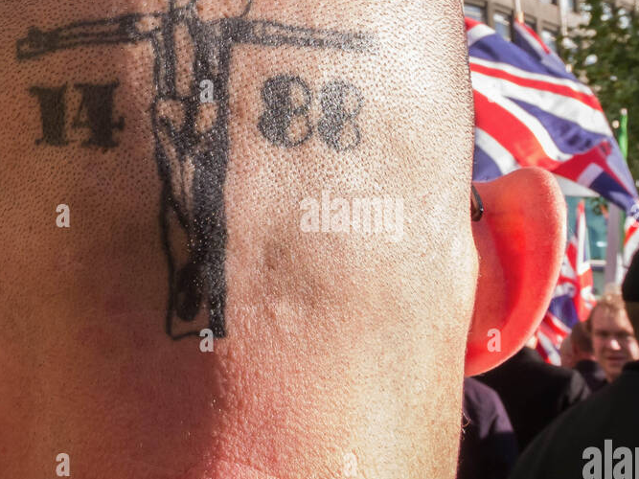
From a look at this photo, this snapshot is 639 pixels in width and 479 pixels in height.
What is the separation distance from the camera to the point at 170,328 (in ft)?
2.91

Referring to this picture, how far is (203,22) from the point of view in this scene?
3.23ft

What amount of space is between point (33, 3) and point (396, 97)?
43 cm

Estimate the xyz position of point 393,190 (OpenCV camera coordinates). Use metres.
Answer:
(0.08, -0.06, 0.97)

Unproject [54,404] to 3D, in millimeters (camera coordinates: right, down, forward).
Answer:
(-270, 169, 889)

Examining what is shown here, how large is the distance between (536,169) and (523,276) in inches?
6.5

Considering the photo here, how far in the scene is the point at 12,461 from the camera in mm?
919

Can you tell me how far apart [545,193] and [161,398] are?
0.61 meters

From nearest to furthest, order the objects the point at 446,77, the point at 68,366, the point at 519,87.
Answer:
the point at 68,366, the point at 446,77, the point at 519,87

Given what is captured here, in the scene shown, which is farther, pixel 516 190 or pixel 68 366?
pixel 516 190

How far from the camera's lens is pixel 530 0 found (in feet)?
150

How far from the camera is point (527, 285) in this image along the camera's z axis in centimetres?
117

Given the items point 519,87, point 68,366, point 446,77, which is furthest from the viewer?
point 519,87

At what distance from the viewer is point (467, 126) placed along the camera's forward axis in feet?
3.56

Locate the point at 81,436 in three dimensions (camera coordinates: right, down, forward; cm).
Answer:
(-24, 20, 87)

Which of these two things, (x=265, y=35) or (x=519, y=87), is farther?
(x=519, y=87)

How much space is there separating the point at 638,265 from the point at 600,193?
3.43m

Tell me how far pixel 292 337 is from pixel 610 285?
226 inches

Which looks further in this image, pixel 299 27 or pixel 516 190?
pixel 516 190

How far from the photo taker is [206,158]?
0.94 m

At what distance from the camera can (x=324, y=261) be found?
896mm

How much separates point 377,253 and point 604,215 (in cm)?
1230

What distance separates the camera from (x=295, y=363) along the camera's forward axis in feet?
2.90
